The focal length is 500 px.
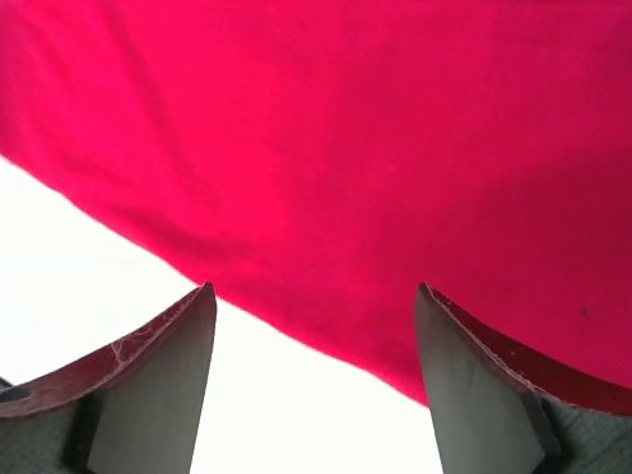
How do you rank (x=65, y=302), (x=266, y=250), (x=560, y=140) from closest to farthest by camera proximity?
(x=560, y=140) → (x=266, y=250) → (x=65, y=302)

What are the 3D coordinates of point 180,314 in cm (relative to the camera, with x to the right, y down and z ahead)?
(-3.3, 1.8, 12.0)

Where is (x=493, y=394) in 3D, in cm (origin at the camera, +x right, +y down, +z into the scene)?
(3.0, 2.7, 8.4)

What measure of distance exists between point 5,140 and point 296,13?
22.9 cm

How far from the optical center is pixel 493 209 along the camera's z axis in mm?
158

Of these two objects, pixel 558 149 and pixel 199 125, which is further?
pixel 199 125

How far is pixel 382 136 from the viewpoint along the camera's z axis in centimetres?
17.5

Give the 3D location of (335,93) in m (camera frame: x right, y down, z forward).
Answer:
(0.007, -0.053, 0.183)

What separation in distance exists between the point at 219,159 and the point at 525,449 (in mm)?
176

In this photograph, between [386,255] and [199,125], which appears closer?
[386,255]

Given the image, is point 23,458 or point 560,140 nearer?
point 23,458

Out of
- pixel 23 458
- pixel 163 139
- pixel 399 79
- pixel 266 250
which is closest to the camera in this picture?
pixel 23 458

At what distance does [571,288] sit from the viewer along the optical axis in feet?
0.490

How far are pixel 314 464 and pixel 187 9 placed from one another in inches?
8.12

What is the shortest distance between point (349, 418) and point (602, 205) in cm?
12.5

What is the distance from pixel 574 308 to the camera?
15.0 cm

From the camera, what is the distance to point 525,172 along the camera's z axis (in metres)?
0.151

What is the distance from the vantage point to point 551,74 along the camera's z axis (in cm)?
14.2

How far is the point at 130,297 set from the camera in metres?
0.273

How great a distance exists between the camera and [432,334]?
0.421 ft

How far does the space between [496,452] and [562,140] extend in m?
0.098

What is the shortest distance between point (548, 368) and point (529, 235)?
0.076 metres

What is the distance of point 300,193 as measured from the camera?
0.651 feet
